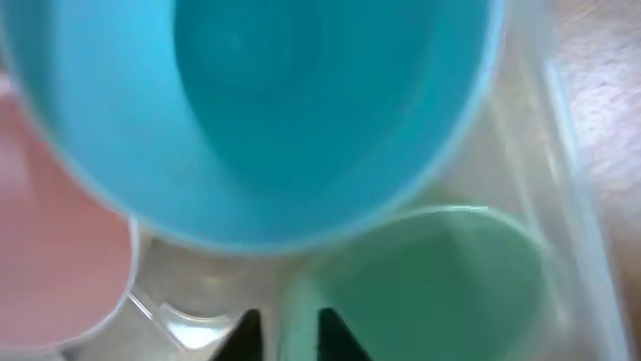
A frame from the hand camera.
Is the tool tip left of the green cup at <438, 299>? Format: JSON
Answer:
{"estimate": true}
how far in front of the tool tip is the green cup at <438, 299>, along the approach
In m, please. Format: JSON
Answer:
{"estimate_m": 0.081}
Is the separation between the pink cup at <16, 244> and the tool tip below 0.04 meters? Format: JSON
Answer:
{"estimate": false}
